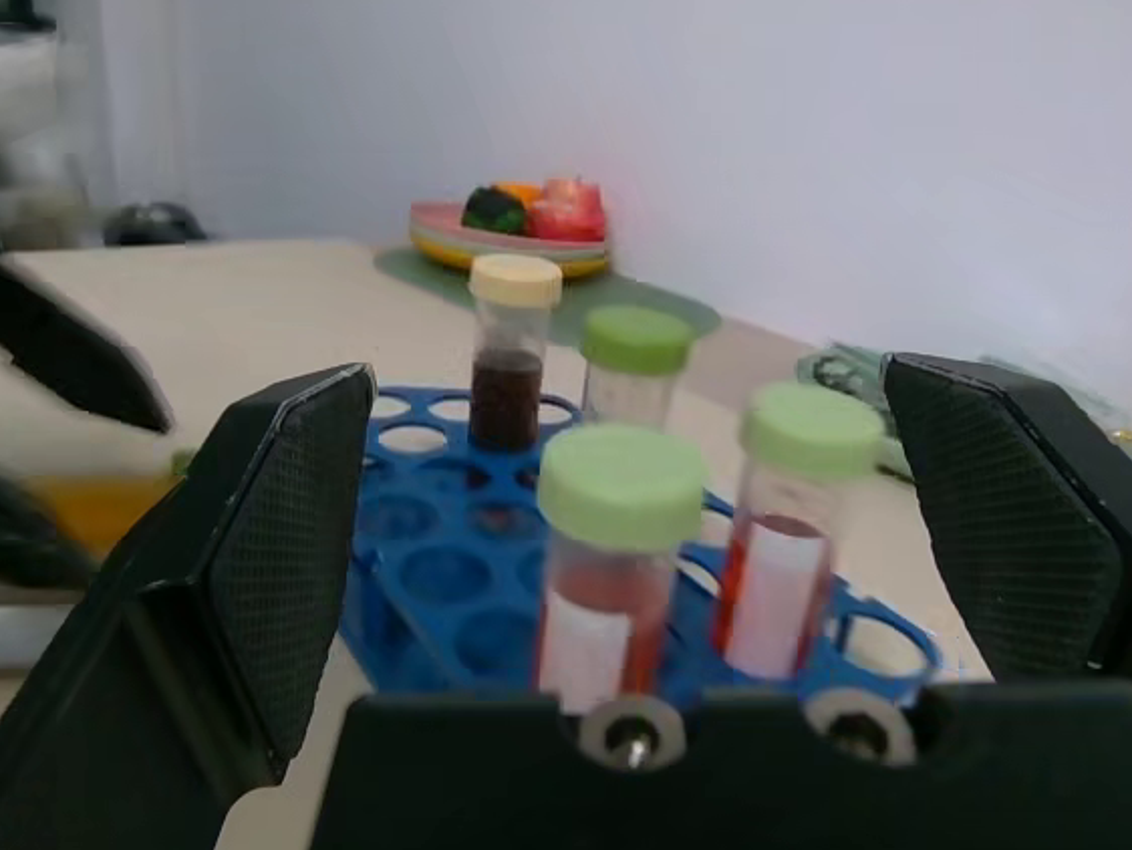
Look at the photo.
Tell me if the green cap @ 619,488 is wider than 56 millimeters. no
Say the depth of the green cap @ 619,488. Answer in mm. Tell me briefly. Somewhere near 151 millimeters.
